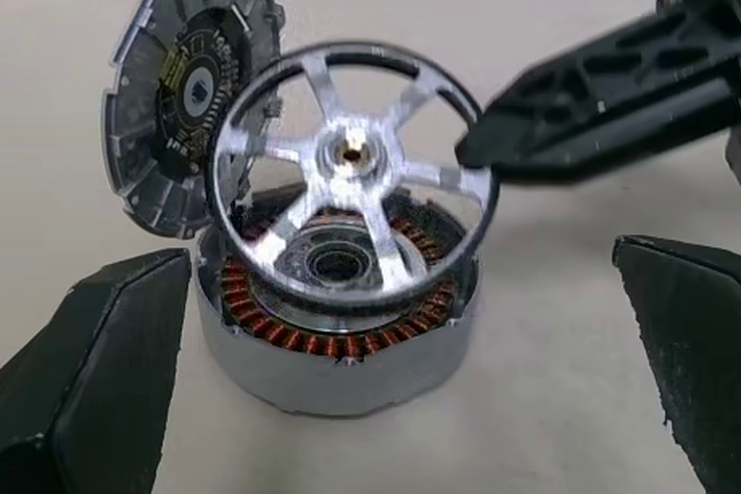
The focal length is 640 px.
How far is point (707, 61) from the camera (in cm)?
14.2
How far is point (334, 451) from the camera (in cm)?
16.8
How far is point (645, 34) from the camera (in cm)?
15.1
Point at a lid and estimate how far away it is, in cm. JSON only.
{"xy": [203, 34], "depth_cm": 15.8}
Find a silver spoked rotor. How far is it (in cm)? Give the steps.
Location: (353, 163)
Edge pixels: (208, 176), (492, 176)
Size in pixels = 492 - 208 = 284 px
Actual size: about 7.2 cm
Distance from the camera = focal length * actual size / size in pixels = 640 * 7.2 / 284 = 16.2 cm
